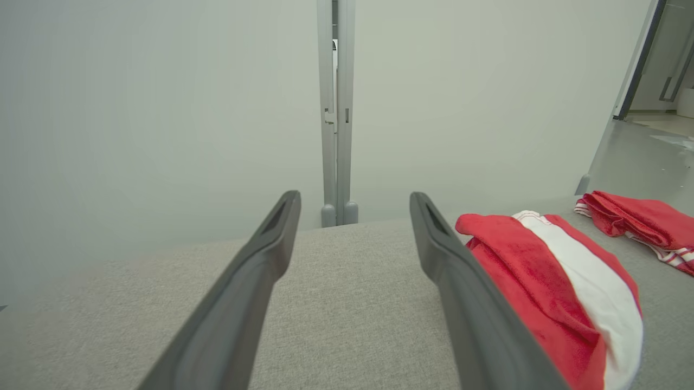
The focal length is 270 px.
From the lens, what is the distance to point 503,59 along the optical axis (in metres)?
0.690

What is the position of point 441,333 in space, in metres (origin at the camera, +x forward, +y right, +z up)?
(0.247, 0.090, -0.140)

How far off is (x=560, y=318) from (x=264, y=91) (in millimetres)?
600

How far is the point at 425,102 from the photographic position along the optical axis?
684 mm

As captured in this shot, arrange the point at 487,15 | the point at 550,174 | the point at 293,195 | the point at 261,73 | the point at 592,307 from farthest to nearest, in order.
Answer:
the point at 550,174 → the point at 487,15 → the point at 261,73 → the point at 592,307 → the point at 293,195

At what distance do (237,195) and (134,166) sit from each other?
22.4 cm

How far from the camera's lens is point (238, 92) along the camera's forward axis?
0.565 m

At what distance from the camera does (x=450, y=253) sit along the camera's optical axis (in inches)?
2.98

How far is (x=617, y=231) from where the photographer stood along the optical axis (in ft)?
1.301

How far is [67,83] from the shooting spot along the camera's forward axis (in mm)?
475

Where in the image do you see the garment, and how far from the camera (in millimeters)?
(548, 286), 204 millimeters

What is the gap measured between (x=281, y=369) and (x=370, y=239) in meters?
0.209

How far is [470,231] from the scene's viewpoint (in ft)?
0.884

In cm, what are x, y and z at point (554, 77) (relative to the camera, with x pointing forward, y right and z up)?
(75.6, 61.1, 32.0)

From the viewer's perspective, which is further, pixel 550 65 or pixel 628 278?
pixel 550 65

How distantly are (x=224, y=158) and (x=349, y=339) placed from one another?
51.2cm

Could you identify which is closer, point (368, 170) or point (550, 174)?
point (368, 170)

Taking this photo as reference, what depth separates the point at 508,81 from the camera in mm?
722
